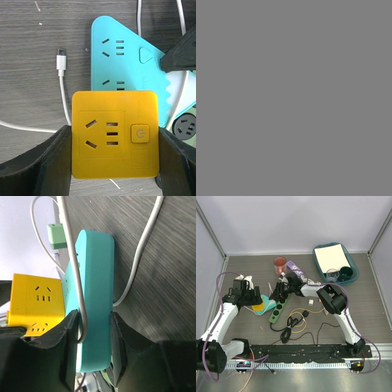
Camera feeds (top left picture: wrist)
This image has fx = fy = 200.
By my estimate, the yellow cube at (114,135) is 13.0 centimeters from the camera.
Compared with the point at (99,167), the plug at (130,69) is farther from the lens by 6.7 centimeters.
From the lens, the point at (123,53) is about 19.6 centimeters away.
The camera is separated from the point at (189,18) by 24.3 centimeters.
distance from the point at (60,140) to the point at (70,46) is roughly 14.6 centimeters
